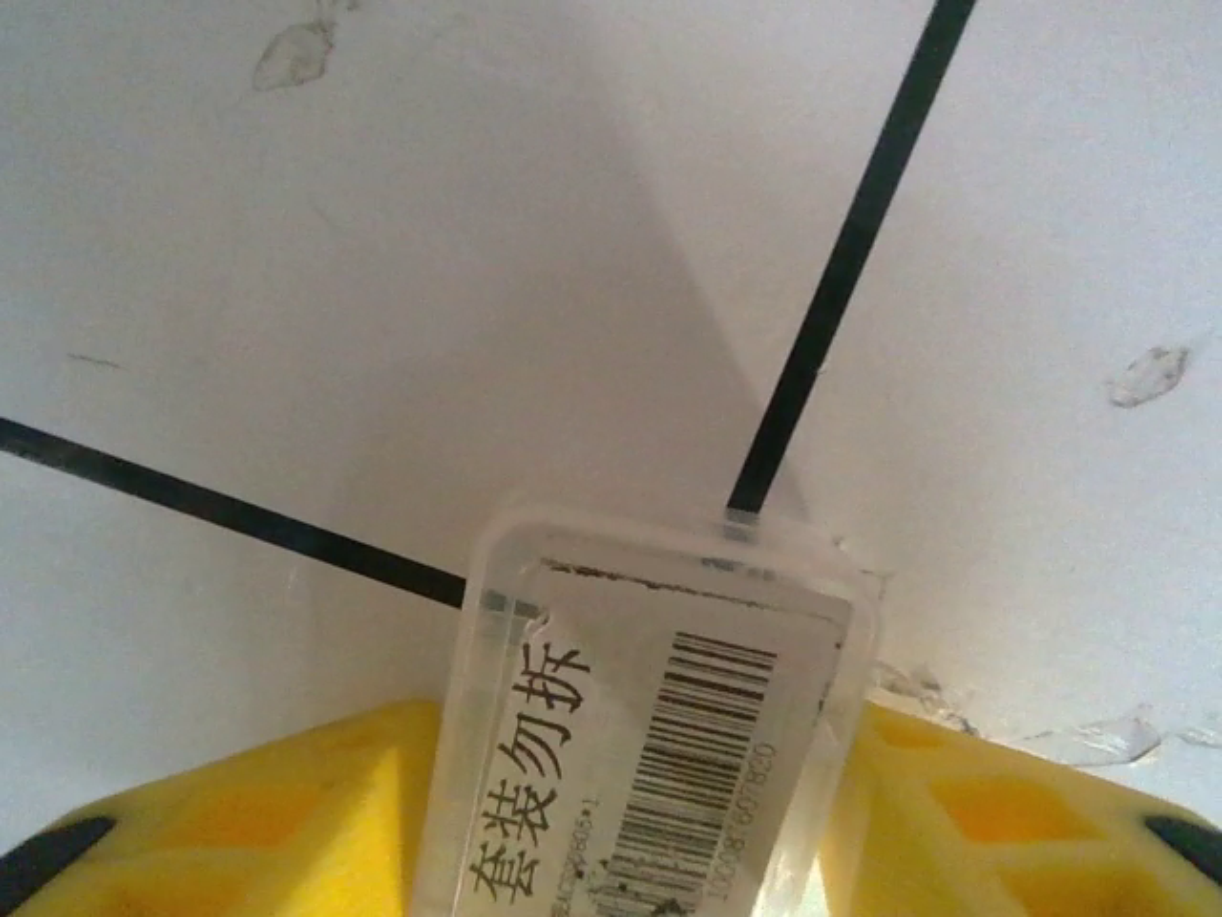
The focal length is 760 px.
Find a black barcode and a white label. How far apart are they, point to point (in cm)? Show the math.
Black barcode: at (715, 679), depth ≈ 7.3 cm
White label: at (655, 734), depth ≈ 7.5 cm
Gap in the image plane ≈ 0.8 cm
Depth gap = 7.5 − 7.3 = 0.2 cm
Total distance = √(gap in the image plane² + depth gap²) = √(0.8² + 0.2²) = 0.8 cm
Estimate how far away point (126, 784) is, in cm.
9.6
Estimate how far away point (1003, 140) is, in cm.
7.9
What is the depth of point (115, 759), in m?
0.096
